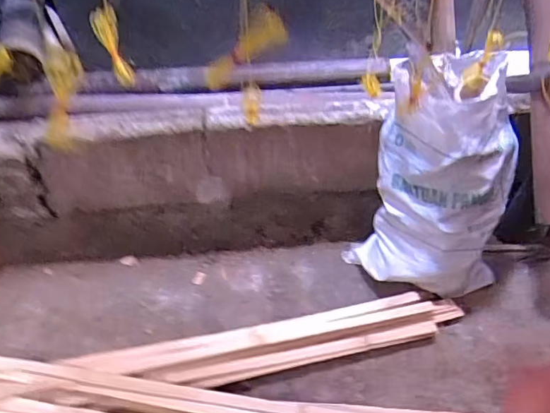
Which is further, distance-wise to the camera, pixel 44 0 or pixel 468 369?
pixel 44 0

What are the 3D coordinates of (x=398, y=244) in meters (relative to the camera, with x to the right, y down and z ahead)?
(0.251, 0.077, 1.004)

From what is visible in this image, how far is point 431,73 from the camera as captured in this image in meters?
0.920

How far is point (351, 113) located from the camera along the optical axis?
40.51 inches

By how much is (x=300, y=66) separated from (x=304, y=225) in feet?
1.282

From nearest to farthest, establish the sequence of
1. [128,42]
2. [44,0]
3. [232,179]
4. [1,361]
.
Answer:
[1,361] → [232,179] → [44,0] → [128,42]

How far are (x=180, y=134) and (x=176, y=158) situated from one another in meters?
0.059

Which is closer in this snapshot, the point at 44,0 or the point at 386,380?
the point at 386,380

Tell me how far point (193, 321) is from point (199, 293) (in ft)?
0.255

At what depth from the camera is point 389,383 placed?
0.918m

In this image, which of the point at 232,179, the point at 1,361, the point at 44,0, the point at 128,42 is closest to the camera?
the point at 1,361

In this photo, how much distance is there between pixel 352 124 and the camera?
1033 mm

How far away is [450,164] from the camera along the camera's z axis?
2.798 ft

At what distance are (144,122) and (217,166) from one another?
0.172 metres

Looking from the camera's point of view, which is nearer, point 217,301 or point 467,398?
point 467,398

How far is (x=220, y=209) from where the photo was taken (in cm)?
111.4

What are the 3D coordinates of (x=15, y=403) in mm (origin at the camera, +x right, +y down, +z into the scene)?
(-445, 337, 850)

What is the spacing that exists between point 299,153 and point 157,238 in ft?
1.238

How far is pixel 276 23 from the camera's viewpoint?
144.1 centimetres

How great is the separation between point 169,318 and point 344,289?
0.383 metres

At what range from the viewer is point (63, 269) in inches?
45.24

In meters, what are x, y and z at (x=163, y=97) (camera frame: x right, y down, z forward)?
(-0.243, -0.237, 1.085)

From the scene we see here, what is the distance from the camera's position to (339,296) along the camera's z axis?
108.3cm
